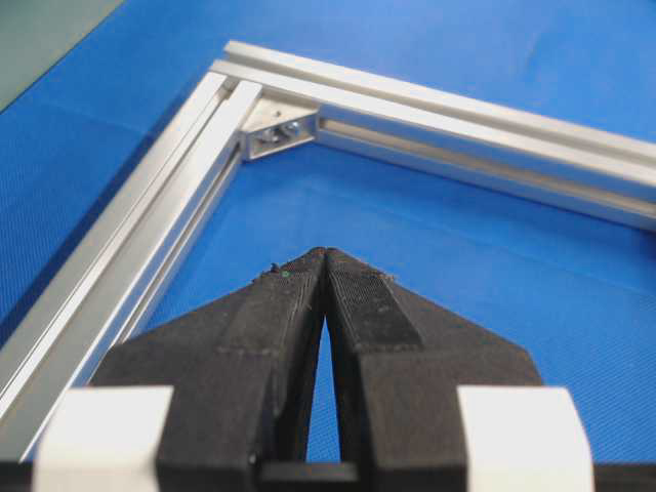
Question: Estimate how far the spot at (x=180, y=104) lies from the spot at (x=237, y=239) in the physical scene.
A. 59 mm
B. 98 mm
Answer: B

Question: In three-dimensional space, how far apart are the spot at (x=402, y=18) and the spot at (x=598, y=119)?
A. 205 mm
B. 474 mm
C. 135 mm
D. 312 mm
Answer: C

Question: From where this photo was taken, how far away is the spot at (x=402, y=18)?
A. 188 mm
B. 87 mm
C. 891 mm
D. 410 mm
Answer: D

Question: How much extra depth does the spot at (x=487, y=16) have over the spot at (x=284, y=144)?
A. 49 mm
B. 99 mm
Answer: B

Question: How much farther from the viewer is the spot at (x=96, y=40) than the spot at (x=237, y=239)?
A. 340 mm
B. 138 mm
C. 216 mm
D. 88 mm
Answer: D

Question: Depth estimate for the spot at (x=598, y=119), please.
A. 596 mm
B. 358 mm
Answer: B

